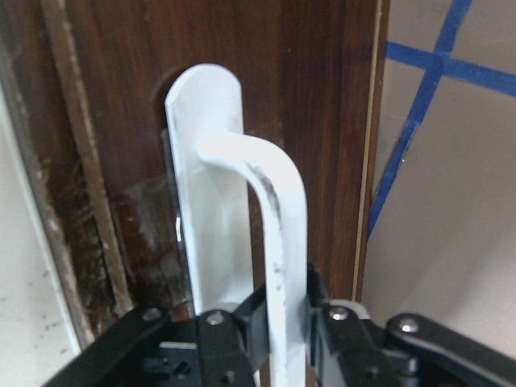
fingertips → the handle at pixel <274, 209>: 2.3 in
